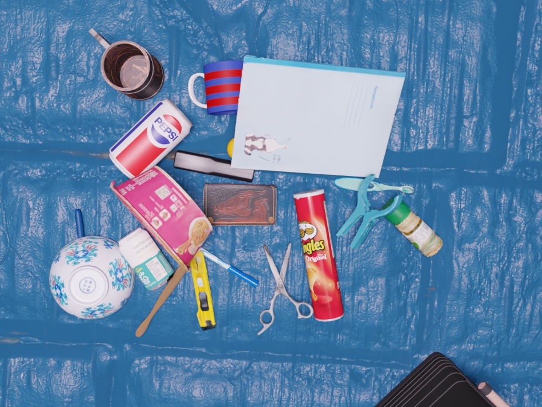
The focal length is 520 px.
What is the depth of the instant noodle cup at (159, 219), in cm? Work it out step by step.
Endpoints: (112, 181), (189, 266)
Actual span ≈ 18.1 cm
Span in pixels = √((189 - 112)² + (266 - 181)²) = 115 px
Distance = focal length × actual span / span in pixels = 520 × 18.1 / 115 = 81.8 cm
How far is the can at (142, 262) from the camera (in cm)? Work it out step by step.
Endpoints: (129, 233), (163, 285)
Actual span ≈ 10.5 cm
Span in pixels = √((163 - 129)² + (285 - 233)²) = 62 px
Distance = focal length × actual span / span in pixels = 520 × 10.5 / 62 = 88.1 cm
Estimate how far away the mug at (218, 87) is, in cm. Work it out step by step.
Endpoints: (187, 87), (240, 87)
Actual span ≈ 8.5 cm
Span in pixels = 240 - 187 = 53 px
Distance = focal length × actual span / span in pixels = 520 × 8.5 / 53 = 83.4 cm
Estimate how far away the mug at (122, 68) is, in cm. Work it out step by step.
Endpoints: (89, 32), (163, 71)
Actual span ≈ 13.3 cm
Span in pixels = √((163 - 89)² + (71 - 32)²) = 84 px
Distance = focal length × actual span / span in pixels = 520 × 13.3 / 84 = 82.3 cm
